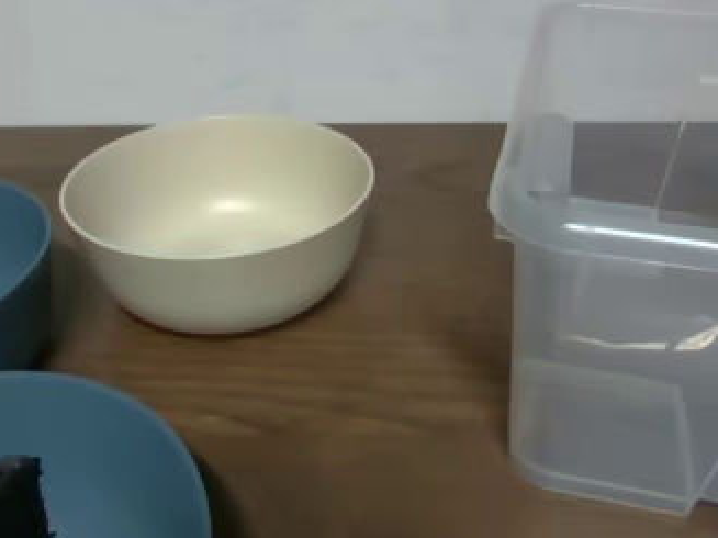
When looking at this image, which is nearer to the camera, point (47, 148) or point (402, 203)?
point (402, 203)

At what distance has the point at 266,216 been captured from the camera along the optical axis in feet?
1.497

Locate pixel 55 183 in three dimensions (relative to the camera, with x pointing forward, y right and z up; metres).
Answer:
(0.523, -0.222, 0.063)

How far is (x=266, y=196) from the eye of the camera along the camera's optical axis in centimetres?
45.8

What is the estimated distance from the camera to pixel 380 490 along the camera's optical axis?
29.3cm

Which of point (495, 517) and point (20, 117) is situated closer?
point (495, 517)

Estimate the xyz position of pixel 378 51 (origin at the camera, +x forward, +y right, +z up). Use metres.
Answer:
(0.567, 0.016, 0.175)

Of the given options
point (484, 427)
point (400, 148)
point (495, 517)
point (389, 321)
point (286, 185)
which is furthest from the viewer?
point (400, 148)

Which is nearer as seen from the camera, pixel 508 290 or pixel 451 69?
pixel 508 290

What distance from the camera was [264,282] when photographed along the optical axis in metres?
0.342

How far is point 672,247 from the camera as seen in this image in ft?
0.664

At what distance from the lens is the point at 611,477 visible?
275mm

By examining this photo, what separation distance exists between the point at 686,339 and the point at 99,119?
527 mm

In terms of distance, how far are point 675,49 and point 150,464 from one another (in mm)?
355

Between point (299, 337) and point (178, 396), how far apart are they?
0.223ft

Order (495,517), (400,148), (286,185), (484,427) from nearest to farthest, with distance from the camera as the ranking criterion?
(495,517) → (484,427) → (286,185) → (400,148)

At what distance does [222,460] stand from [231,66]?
36.9 cm

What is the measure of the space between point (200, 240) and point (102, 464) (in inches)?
7.86

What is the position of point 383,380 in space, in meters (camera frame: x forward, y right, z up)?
(0.345, 0.012, -0.053)

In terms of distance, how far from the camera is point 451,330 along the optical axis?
1.234 feet

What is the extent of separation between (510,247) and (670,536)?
0.205m

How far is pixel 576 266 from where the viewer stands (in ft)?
0.693

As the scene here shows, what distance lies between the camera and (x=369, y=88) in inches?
23.06
